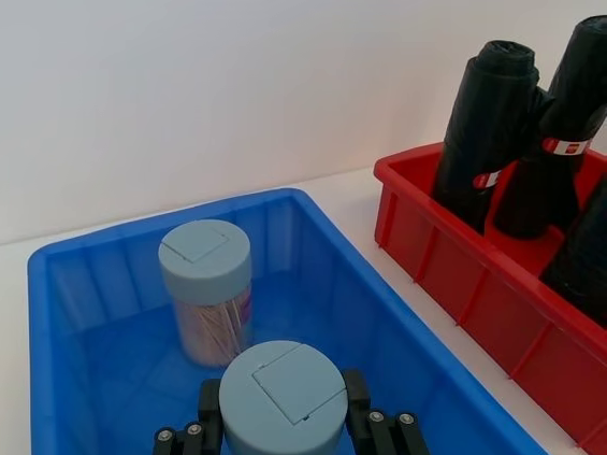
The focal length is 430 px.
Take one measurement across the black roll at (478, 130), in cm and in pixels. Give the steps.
Physical span ≈ 4.7 cm
Edges: (449, 121), (525, 147)
Span in pixels = √((525 − 449)² + (147 − 121)²) = 80 px
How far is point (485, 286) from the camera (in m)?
0.257
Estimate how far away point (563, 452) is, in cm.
22.7
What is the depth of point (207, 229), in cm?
22.9
